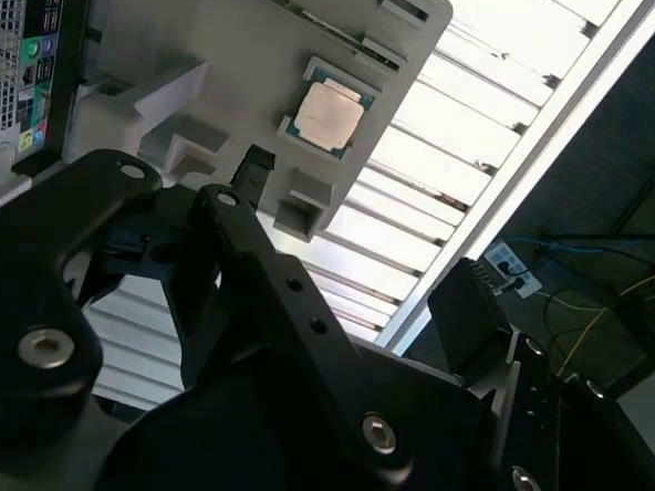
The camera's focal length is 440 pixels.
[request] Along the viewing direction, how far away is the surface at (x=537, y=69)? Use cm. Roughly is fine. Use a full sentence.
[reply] The surface at (x=537, y=69) sits 32 cm from the camera.
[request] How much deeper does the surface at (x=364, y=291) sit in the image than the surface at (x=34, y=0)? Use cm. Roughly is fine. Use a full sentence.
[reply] The additional distance from the camera to the surface at (x=364, y=291), beyond the surface at (x=34, y=0), is 17 cm.
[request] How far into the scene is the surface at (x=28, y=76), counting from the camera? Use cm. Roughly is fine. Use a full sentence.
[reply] The distance between the lens and the surface at (x=28, y=76) is 30 cm.
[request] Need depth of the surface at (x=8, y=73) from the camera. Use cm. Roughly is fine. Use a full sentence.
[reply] From where the picture was taken, the surface at (x=8, y=73) is about 28 cm away.
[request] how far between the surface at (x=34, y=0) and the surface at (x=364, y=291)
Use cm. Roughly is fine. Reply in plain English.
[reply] Straight-line distance, the surface at (x=34, y=0) to the surface at (x=364, y=291): 34 cm.
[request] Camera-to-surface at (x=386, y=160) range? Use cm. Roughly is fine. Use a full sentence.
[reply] Seen from the camera, the surface at (x=386, y=160) lies at a depth of 36 cm.
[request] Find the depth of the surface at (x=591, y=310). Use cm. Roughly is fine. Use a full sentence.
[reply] The distance between the lens and the surface at (x=591, y=310) is 144 cm.
